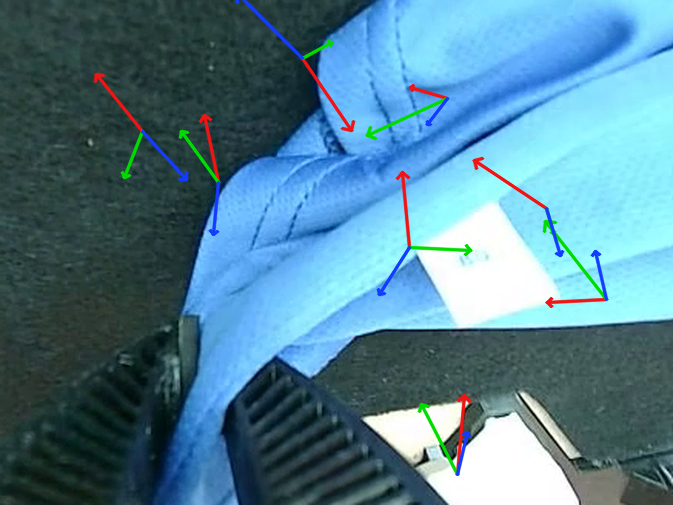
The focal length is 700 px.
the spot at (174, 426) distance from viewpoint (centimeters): 12
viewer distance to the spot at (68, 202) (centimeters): 15
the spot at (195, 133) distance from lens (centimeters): 14
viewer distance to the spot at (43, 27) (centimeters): 12
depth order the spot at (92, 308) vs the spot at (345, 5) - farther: spot at (92, 308)
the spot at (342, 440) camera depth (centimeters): 10
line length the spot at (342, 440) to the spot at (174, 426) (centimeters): 3
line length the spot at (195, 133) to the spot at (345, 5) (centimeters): 4
